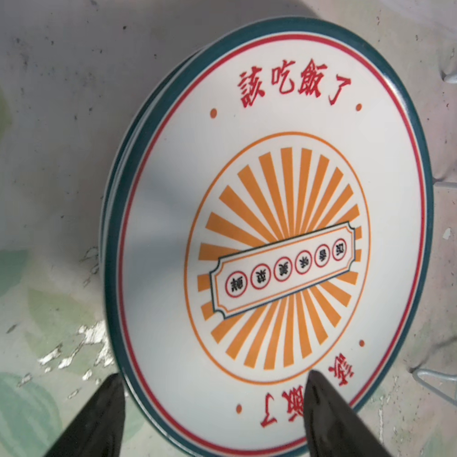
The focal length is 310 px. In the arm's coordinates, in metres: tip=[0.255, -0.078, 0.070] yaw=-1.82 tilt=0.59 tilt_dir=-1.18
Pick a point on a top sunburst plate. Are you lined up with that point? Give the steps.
Top sunburst plate: at (279, 259)
Where the gripper would land: (172, 338)
Error right in the picture ~ 0.058 m
Error up in the picture ~ 0.020 m
Picture right, in the arm's axes = (cos(yaw), sin(yaw)) = (cos(-1.82), sin(-1.82)) = (-0.247, -0.969)
Picture up, in the arm's axes = (-sin(yaw), cos(yaw)) = (0.969, -0.247)
Move = error right * picture right + error up * picture up = 0.058 * (-0.247, -0.969) + 0.020 * (0.969, -0.247) = (0.005, -0.061) m
Goal = tip + move = (0.255, -0.078) + (0.005, -0.061) = (0.260, -0.139) m
Length of the move = sqrt(0.005**2 + (-0.061)**2) = 0.061 m
Lined up (within 0.02 m)? 0.061 >= 0.02, so no
